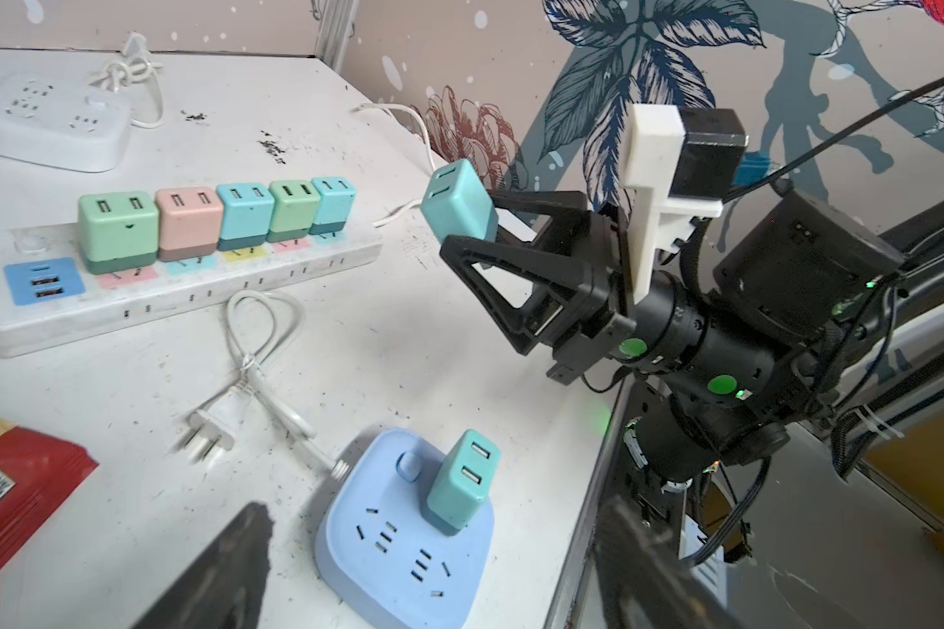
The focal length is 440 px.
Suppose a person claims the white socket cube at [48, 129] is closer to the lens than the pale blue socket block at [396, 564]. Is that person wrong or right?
wrong

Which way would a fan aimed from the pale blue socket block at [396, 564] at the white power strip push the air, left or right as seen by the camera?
left

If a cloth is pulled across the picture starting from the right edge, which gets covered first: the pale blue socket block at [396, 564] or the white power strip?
the pale blue socket block

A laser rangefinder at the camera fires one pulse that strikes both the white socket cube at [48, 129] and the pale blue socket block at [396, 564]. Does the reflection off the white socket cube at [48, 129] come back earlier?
no

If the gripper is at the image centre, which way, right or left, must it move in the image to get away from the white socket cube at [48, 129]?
right

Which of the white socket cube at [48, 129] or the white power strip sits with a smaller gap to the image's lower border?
the white power strip

